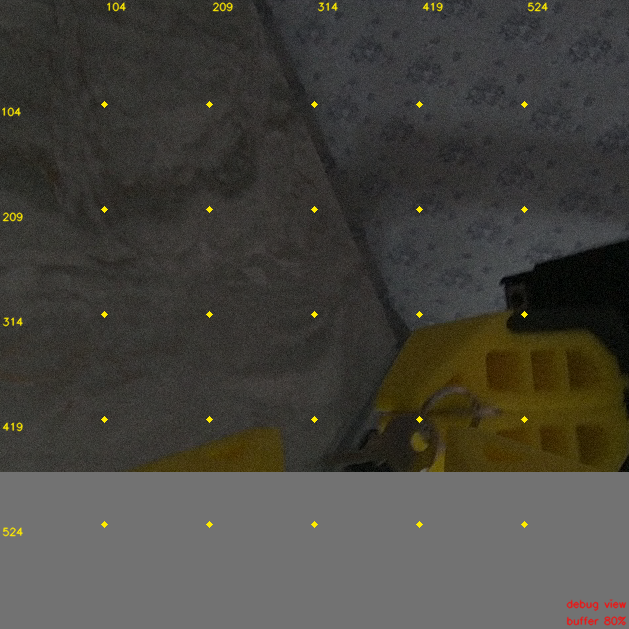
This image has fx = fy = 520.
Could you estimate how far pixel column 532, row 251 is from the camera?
26.6 inches
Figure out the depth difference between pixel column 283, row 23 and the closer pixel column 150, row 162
10.7 inches
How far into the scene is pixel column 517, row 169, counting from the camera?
25.8 inches
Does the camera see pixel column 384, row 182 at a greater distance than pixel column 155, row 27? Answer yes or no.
yes
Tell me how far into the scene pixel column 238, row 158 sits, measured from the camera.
22.6 inches
